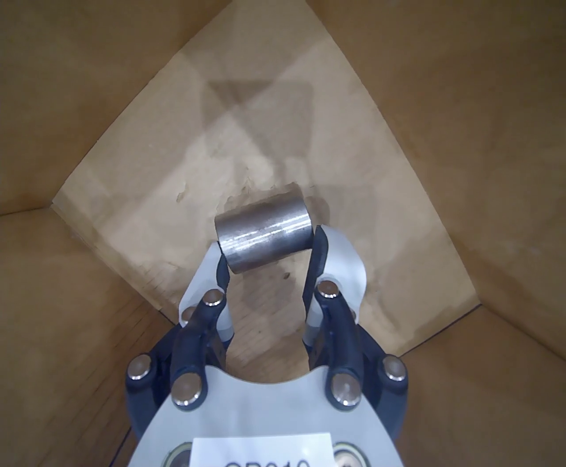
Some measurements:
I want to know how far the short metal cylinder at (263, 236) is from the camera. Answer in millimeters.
Estimated at 110 mm.

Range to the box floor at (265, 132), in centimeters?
Roughly 13.6 cm from the viewpoint.

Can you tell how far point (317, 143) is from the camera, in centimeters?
Close to 13.8 cm.

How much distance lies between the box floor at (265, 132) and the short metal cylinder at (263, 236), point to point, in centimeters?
That's roughly 7.3 cm.

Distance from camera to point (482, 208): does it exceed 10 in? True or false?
false

